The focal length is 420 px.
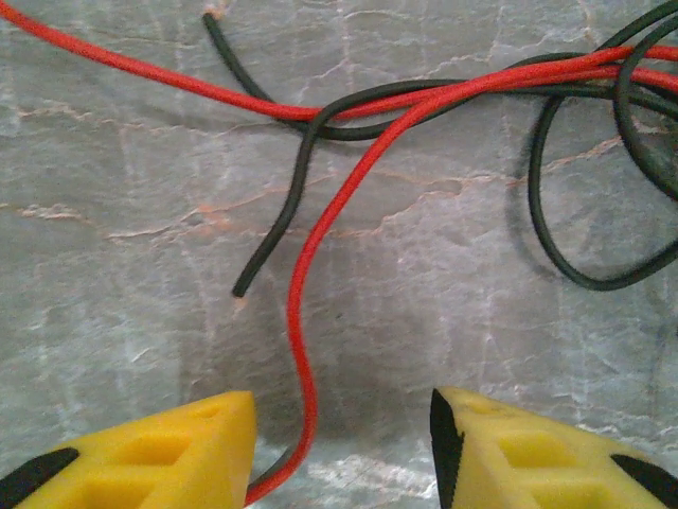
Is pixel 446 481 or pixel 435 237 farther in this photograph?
pixel 435 237

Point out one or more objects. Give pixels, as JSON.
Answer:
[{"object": "red wire", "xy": [301, 265]}]

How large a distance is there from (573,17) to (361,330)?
0.110 meters

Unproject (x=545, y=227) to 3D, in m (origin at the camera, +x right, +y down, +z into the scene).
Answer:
(0.059, -0.008, 0.116)

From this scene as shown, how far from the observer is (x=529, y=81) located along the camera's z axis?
112mm

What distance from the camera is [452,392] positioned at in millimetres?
87

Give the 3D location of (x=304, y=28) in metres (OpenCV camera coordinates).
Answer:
(-0.008, -0.063, 0.114)

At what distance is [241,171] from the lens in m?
0.113

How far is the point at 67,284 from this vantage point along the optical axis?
11.0cm

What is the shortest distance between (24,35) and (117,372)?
0.302 feet

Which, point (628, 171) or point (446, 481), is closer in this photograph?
point (446, 481)

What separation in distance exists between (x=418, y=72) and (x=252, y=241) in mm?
66

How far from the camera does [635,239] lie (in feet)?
0.401

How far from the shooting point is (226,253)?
0.113 metres

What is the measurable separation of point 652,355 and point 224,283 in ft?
0.416

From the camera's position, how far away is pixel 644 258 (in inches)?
4.82

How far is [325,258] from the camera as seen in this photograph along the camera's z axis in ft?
0.378
